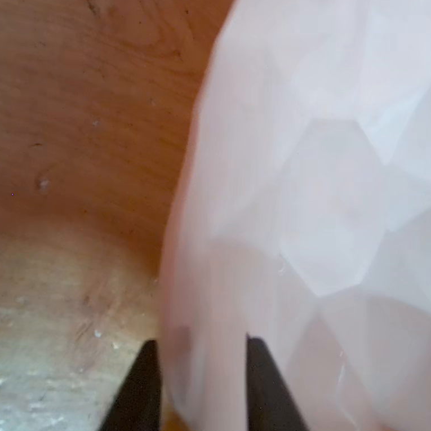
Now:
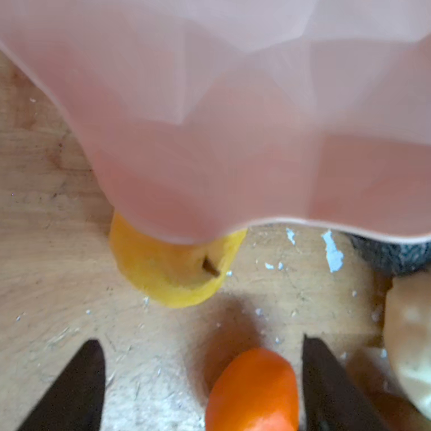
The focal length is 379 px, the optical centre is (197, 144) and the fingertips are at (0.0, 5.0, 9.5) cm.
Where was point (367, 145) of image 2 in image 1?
out of view
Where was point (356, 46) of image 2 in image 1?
[404, 311]
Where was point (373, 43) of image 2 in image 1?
[417, 312]
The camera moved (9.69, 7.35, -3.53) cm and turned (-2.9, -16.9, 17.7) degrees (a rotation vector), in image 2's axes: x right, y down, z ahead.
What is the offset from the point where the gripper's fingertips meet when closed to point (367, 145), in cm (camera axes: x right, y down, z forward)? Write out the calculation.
Match in image 1: out of view, so can't triangulate
Depth: about 16.0 cm
Right of the camera = (x - centre x) * depth / focal length = (367 - 197) * 16.0 / 379 = 7.2 cm
Down from the camera = (y - centre y) * depth / focal length = (145 - 144) * 16.0 / 379 = 0.0 cm
From the fingertips = (right, down, depth) - fingertips = (7.2, 0.0, 16.0) - (0.0, 5.0, 9.5) = (7.2, -5.0, 6.5) cm
If I closed now, would that point be between the fingertips? no
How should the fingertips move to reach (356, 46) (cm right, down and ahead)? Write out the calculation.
Match in image 1: (404, 311)
Lens distortion: small
Corrected for the turn = (404, 311) rotated by (2.9, 16.9, -17.7) degrees = (630, 223)
Disparity in x = 630 - 356 = 274 px
Pixels from centre = 630 - 197 = 433 px
Depth = (focal length * move right - pixels from centre * move ahead) / disparity = (379 * 9.69 - 433 * (-3.53)) / 274 = (3672.51 - (-1528.49)) / 274 = 5201 / 274 = 19.0 cm
Right of the camera: about 8.0 cm
Down from the camera: about -4.6 cm
From the fingertips = (right, down, depth) - fingertips = (8.0, -4.6, 19.0) - (0.0, 5.0, 9.5) = (8.0, -9.6, 9.5) cm
If I closed now, would that point be between the fingertips? no
